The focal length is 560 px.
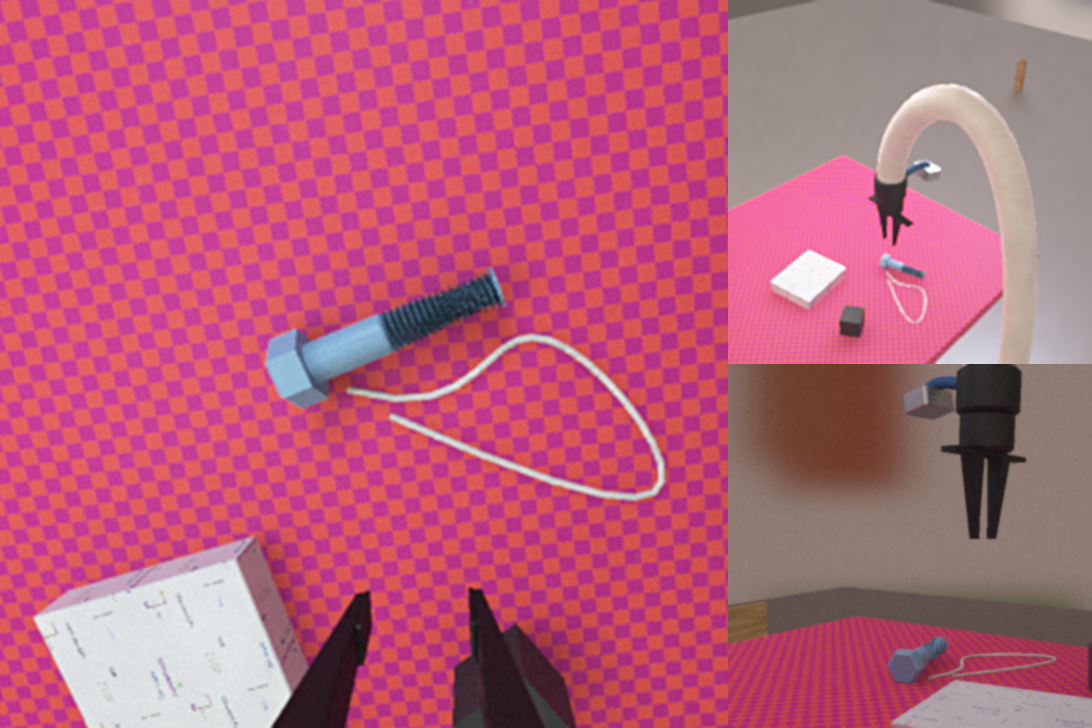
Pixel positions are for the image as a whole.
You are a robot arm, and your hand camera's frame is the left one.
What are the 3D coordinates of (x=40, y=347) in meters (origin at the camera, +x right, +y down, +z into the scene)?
(-0.161, -0.007, 0.316)

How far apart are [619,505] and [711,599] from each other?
0.07 m

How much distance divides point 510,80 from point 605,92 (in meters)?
0.04

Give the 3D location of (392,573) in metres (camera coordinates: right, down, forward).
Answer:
(0.017, 0.113, 0.298)

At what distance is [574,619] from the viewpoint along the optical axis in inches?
11.16

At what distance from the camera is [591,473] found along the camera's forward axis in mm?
272

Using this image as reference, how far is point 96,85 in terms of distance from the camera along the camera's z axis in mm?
291

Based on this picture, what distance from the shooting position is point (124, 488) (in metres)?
0.32

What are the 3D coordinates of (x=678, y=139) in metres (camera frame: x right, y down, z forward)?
(0.144, -0.102, 0.245)

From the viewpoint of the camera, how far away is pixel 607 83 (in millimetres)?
248

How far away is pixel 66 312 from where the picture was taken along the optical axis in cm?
31.0

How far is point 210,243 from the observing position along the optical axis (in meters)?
0.29

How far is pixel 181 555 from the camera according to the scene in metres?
0.32

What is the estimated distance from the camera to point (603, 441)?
269 mm
